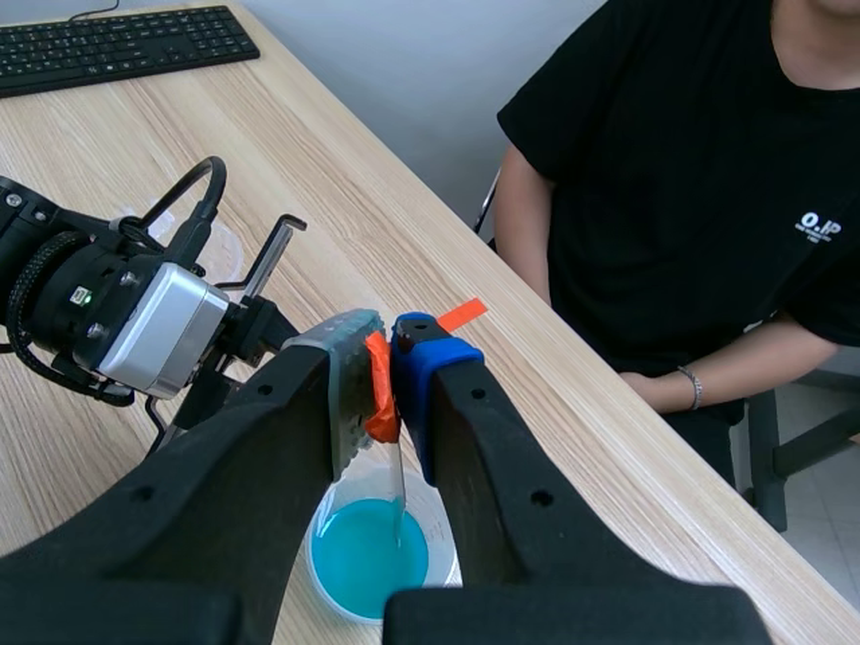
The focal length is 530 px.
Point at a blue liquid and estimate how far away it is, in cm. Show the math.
Location: (359, 563)
Edges: (327, 590), (414, 520)
Size in pixels = sqrt((414 - 327)**2 + (590 - 520)**2) = 112 px
True size ~ 7.5 cm
Distance = focal length * true size / size in pixels = 530 * 7.5 / 112 = 35.5 cm
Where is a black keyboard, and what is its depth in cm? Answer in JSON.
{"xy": [46, 57], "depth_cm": 61.8}
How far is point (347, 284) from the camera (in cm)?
53.4
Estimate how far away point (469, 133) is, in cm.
96.9
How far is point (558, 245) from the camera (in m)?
0.732
